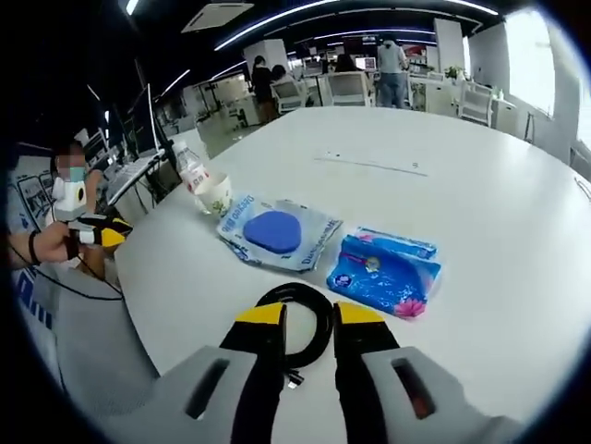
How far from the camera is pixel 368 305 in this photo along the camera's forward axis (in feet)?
0.64

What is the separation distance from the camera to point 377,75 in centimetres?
223.8

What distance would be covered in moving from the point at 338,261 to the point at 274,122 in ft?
2.86

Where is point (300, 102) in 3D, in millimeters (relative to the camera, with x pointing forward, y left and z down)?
(2537, 49, -1678)

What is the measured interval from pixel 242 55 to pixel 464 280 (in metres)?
5.96

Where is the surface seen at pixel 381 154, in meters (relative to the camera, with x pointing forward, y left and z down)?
(0.445, -0.195, -0.155)

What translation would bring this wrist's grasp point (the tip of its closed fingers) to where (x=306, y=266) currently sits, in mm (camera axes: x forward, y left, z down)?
(112, 9, 8)

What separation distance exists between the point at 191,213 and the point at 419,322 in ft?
1.64

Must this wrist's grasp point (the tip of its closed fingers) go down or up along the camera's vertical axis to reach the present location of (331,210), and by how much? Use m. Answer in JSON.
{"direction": "up", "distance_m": 0.065}

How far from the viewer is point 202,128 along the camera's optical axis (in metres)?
3.89

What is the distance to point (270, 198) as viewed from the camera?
397 mm

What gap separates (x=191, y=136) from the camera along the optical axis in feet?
5.62

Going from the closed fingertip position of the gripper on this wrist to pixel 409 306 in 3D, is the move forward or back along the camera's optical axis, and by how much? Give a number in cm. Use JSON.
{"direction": "forward", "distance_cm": 4.4}

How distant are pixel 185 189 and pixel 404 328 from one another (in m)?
0.67

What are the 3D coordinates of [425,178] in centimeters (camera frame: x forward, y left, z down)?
(34.5, -25.2, -7.9)

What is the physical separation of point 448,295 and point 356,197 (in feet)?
0.74

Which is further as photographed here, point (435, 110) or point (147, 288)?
point (435, 110)

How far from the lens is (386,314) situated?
186mm

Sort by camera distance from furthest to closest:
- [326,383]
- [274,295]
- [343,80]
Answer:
[343,80] → [274,295] → [326,383]

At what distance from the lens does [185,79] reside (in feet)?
11.10

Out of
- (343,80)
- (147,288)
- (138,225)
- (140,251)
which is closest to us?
(147,288)

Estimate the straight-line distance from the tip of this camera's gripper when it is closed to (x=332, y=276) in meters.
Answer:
0.10

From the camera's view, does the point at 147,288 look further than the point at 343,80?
No

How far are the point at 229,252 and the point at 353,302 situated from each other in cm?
21.2

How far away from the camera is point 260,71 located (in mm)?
2620

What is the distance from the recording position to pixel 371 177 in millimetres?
381

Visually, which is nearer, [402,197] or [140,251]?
[402,197]
